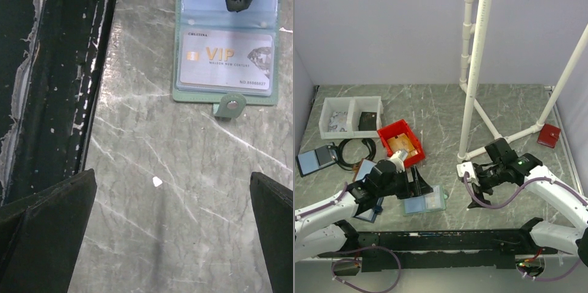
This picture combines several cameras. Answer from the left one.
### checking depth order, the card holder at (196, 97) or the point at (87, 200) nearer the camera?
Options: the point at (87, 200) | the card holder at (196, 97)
the point at (87, 200)

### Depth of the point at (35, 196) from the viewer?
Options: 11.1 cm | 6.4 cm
11.1 cm

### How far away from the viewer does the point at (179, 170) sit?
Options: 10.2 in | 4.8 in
10.2 in

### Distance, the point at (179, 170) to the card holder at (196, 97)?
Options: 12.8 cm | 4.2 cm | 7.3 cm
7.3 cm

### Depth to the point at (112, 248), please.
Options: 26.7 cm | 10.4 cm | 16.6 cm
26.7 cm

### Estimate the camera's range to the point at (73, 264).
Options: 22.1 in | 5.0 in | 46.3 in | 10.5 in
5.0 in

